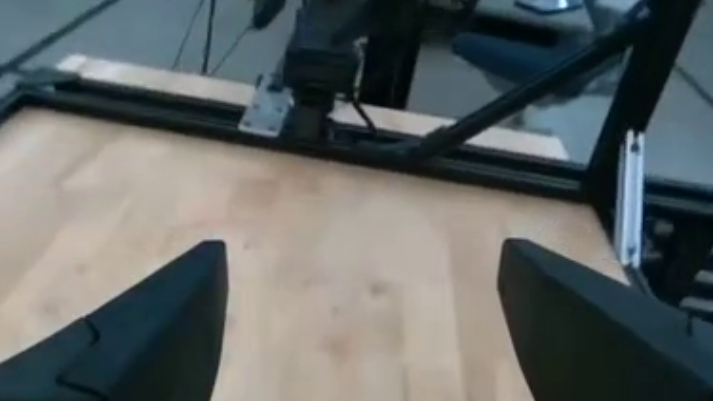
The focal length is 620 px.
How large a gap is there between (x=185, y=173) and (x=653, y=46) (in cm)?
52.0

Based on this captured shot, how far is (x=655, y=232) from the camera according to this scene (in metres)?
0.789

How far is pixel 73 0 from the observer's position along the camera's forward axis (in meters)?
3.541

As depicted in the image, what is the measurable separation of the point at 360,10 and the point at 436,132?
0.429 m

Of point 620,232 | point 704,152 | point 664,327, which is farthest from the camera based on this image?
point 704,152

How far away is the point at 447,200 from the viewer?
728mm

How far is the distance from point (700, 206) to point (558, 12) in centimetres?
63.4

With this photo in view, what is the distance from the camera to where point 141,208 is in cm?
61.3

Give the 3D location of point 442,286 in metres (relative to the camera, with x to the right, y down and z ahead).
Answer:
(0.079, 0.079, 0.599)

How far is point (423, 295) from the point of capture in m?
0.583

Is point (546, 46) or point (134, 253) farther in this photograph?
point (546, 46)

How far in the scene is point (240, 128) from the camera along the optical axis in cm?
74.7

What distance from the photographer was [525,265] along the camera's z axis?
10.0 centimetres

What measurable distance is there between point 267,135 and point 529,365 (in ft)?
2.193

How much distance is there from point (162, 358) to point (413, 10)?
1.073 feet

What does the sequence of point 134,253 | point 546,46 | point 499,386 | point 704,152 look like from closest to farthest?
point 499,386
point 134,253
point 546,46
point 704,152

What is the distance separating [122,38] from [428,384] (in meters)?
3.169

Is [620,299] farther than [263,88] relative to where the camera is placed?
No

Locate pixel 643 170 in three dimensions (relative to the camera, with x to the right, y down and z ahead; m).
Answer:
(0.325, -0.036, 0.730)

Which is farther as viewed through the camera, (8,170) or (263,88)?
(263,88)

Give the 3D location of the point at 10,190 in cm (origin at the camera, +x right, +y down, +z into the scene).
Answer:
(-35.3, -0.9, 59.8)

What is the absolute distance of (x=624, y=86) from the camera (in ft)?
2.278

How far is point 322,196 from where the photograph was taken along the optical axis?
2.253 feet
